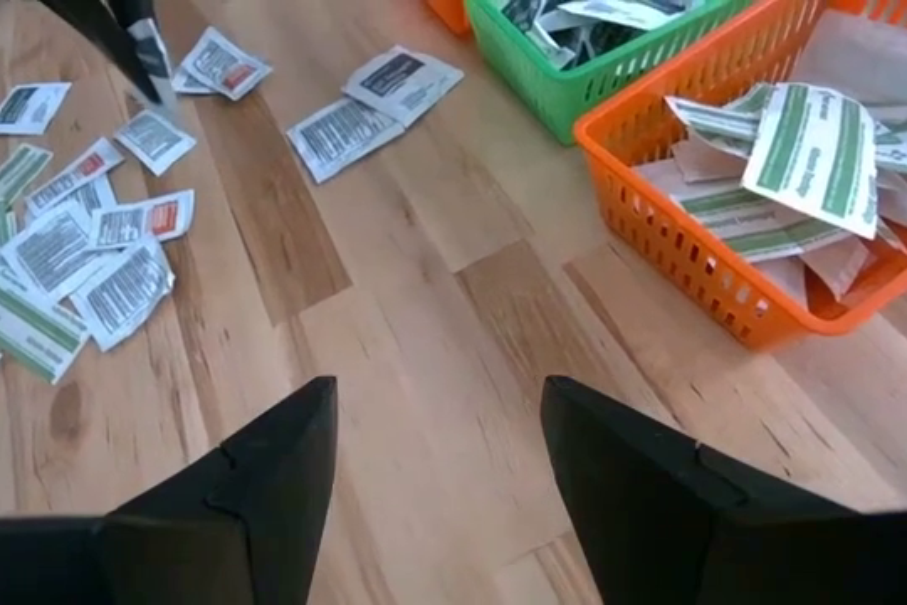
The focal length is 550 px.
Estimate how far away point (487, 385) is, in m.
0.23
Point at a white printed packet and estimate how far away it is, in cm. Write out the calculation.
Position in the image: (346, 128)
Endpoints: (302, 157), (376, 112)
Span in the image = sqrt((376 - 302)**2 + (157 - 112)**2) = 87 px
Physical span ~ 5.0 cm
Depth = focal length * physical span / span in the image = 550 * 5.0 / 87 = 31.6 cm
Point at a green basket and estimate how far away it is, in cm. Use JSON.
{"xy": [560, 93], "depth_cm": 22.9}
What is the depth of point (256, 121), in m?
0.33
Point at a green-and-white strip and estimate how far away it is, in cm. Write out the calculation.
Position in the image: (26, 325)
Endpoints: (4, 350), (40, 299)
Span in the image = sqrt((40 - 4)**2 + (350 - 299)**2) = 62 px
Physical span ~ 3.2 cm
Depth = focal length * physical span / span in the image = 550 * 3.2 / 62 = 28.4 cm
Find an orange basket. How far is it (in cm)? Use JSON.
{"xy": [746, 52], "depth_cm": 22.8}
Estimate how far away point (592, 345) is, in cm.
22.4
